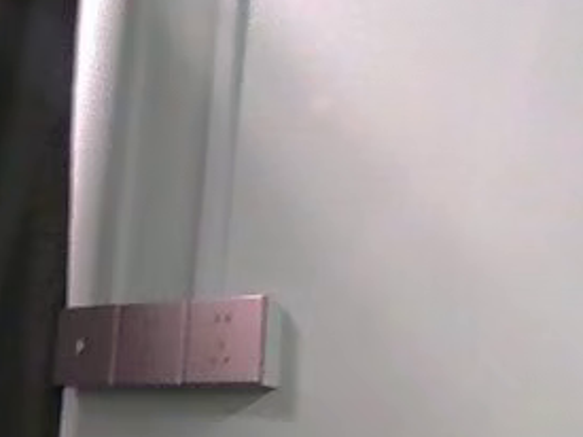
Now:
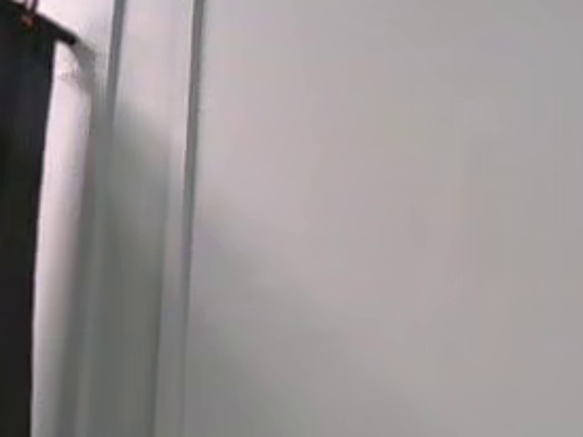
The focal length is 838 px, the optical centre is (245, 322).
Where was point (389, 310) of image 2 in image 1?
[457, 140]
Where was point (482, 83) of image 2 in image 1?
out of view
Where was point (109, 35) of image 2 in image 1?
out of view
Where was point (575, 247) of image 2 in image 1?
out of view
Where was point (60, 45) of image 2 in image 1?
out of view
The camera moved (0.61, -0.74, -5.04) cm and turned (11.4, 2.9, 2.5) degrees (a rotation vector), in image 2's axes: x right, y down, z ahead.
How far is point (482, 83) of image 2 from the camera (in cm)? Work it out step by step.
Same point in image 1: out of view, so can't triangulate
Depth ≈ 86.6 cm
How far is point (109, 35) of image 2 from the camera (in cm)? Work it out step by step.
Same point in image 1: out of view, so can't triangulate
Depth ≈ 115.0 cm
